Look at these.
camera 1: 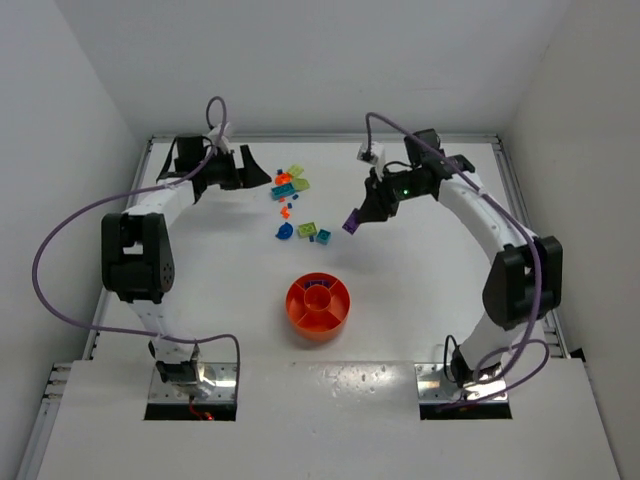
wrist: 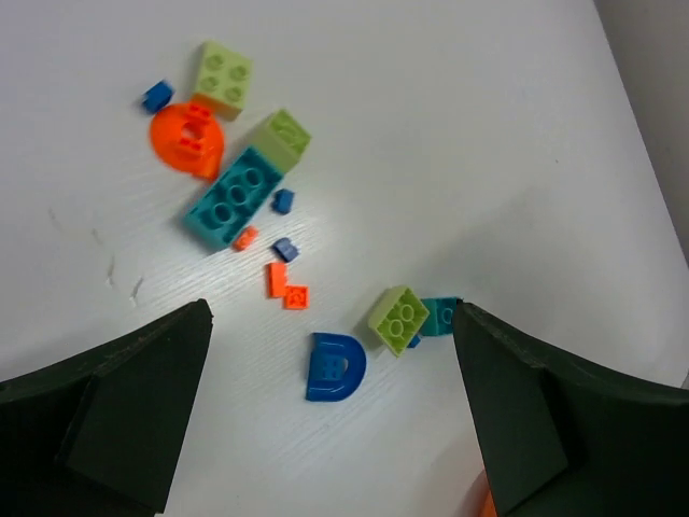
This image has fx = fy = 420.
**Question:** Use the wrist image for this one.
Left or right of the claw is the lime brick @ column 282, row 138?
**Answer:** left

